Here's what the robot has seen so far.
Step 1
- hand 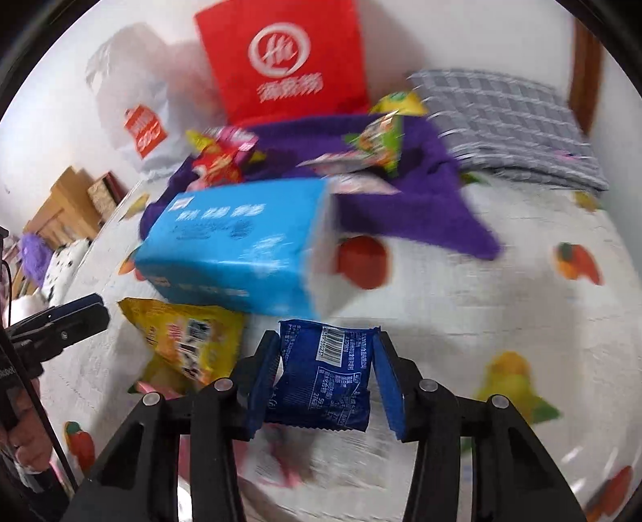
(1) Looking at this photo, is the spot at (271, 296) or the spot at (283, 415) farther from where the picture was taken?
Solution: The spot at (271, 296)
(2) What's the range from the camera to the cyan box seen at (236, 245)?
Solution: 14.5 cm
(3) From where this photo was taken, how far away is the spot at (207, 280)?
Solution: 15.8 cm
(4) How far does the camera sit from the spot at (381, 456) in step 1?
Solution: 10.5 cm
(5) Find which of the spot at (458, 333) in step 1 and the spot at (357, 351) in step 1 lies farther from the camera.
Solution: The spot at (458, 333) in step 1
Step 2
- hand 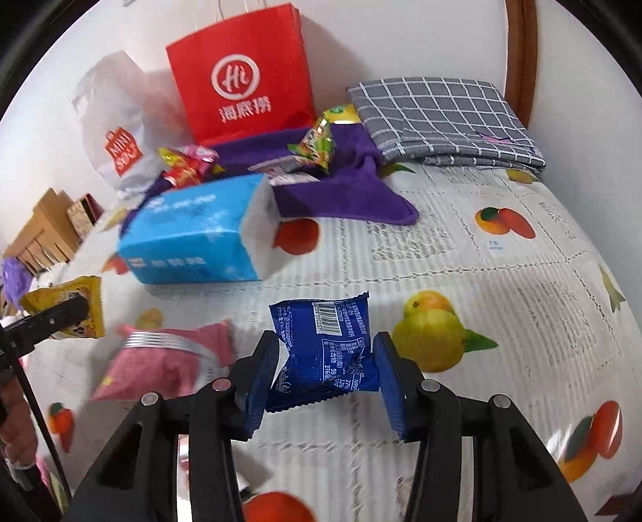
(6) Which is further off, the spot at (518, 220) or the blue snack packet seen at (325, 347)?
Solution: The spot at (518, 220)
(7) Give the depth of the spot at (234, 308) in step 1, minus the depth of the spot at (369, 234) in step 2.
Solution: -4.5 cm
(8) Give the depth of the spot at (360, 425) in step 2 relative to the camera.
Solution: 11.9 cm
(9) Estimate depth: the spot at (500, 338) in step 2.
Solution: 13.8 cm
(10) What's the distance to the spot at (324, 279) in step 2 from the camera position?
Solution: 19.8 cm
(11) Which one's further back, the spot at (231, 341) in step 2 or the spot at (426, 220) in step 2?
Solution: The spot at (426, 220) in step 2
